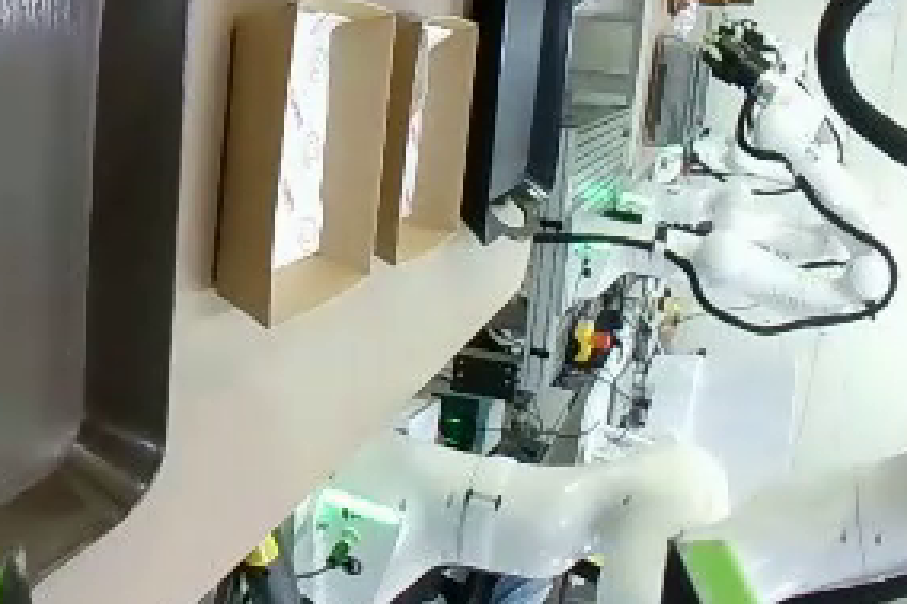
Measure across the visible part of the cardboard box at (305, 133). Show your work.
True size ≈ 15.4 cm
Opposite edges: (287, 316), (318, 1)
Apparent size = sqrt((318 - 287)^2 + (316 - 1)^2) = 317 px
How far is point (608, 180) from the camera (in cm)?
275.5
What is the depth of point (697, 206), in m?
2.929
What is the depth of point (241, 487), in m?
0.571
